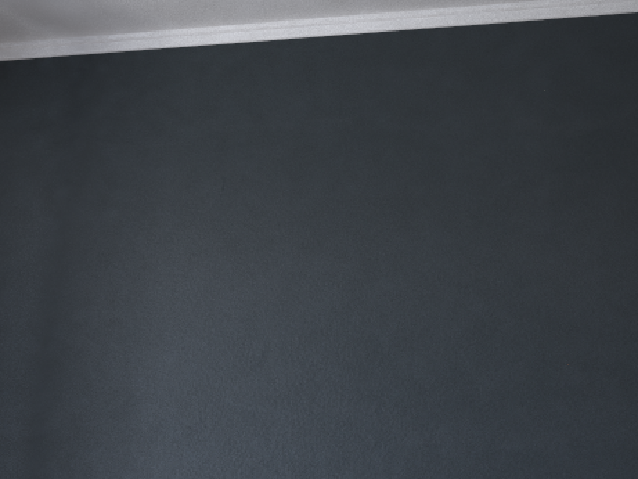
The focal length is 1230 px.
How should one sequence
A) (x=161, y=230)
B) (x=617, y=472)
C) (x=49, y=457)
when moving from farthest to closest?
1. (x=161, y=230)
2. (x=49, y=457)
3. (x=617, y=472)

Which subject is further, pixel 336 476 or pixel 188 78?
pixel 188 78

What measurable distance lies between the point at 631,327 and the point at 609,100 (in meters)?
0.66

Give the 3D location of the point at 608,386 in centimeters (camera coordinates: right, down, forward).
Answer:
(73, 37, 322)

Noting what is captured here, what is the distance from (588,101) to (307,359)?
1.07 metres

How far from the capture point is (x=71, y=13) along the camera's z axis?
372 cm

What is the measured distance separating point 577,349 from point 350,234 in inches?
26.8

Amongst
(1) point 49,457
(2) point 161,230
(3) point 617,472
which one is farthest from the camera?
(2) point 161,230

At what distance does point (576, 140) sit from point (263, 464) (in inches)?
48.9

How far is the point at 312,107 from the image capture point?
3.66m

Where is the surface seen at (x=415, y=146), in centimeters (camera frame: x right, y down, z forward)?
(27, -27, 356)

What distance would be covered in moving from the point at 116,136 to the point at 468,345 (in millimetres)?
1239

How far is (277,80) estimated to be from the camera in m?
3.71

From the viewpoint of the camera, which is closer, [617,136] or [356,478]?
[356,478]

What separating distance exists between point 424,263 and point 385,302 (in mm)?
152

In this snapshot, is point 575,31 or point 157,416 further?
point 575,31

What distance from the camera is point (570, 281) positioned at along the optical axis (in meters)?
3.34

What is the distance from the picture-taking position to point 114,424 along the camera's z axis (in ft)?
11.1

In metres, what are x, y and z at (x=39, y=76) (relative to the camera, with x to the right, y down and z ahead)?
(-0.89, -0.52, 3.84)

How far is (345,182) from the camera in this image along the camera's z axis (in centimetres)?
355

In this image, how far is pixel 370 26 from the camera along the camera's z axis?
12.2 feet

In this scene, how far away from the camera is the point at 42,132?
12.4 ft

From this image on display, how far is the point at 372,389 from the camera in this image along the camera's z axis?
3305 millimetres
